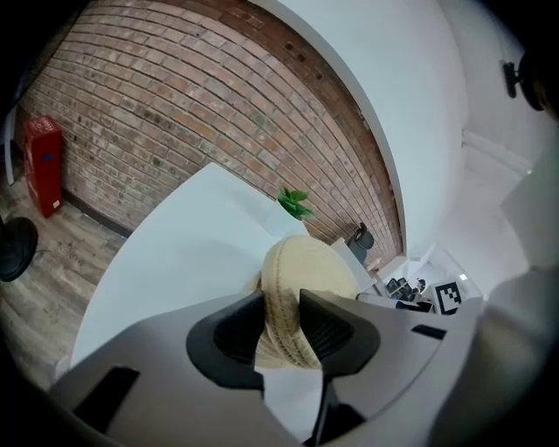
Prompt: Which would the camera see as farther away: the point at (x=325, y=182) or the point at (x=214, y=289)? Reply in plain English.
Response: The point at (x=325, y=182).

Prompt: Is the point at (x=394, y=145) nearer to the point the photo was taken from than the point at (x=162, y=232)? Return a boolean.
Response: false

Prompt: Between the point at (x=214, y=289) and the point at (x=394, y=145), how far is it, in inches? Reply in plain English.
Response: About 39.4 in.

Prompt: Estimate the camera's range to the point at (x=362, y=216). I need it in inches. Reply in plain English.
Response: Depth: 41.5 in.

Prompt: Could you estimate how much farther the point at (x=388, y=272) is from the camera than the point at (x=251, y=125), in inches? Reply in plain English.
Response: Roughly 64.4 in.

